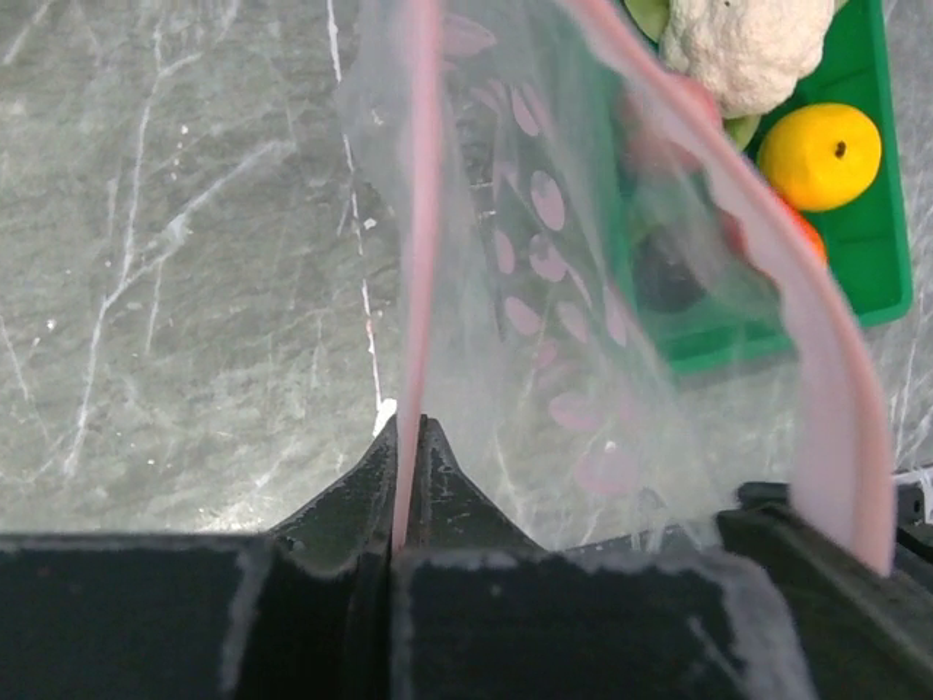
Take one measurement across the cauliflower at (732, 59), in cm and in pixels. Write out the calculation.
Actual size ≈ 10.2 cm
Endpoints: (664, 59), (820, 59)
Apparent size = 820 - 664 = 156 px
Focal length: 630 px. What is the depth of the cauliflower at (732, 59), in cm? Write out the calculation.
Distance = focal length × actual size / apparent size = 630 × 10.2 / 156 = 41.2 cm
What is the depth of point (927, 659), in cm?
8.5
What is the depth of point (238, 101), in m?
0.40
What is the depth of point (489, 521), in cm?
8.5
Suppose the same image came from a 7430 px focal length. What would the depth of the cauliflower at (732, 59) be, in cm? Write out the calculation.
Distance = focal length × actual size / apparent size = 7430 × 10.2 / 156 = 485.8 cm
